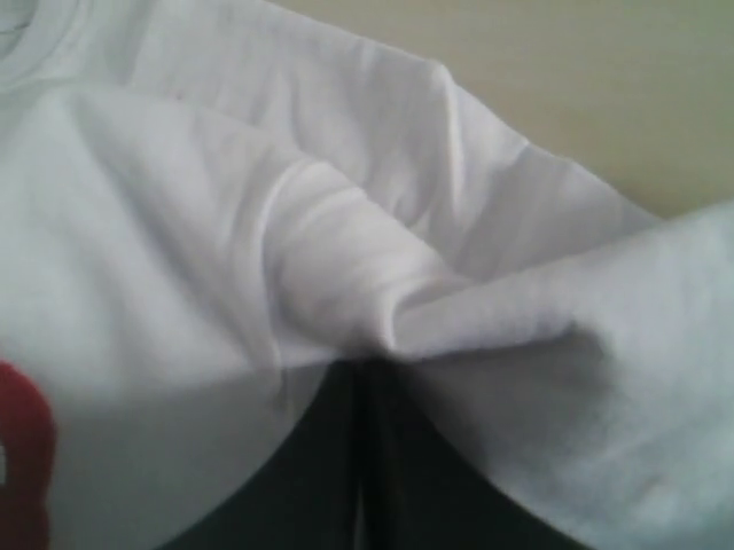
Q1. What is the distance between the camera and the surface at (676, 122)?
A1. ~14.0 cm

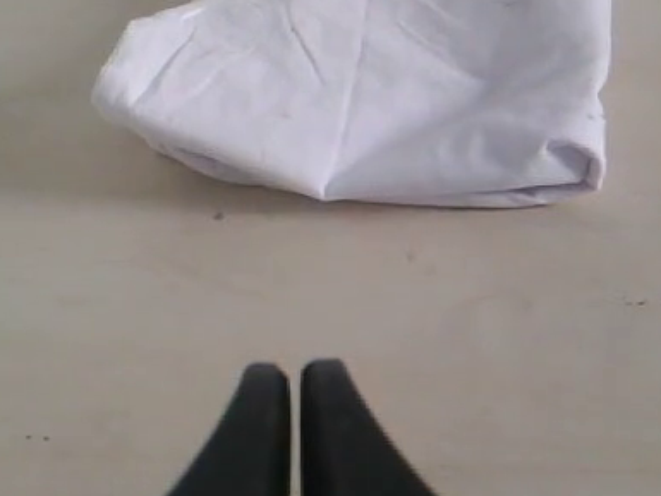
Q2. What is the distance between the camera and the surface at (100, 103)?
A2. ~35.1 cm

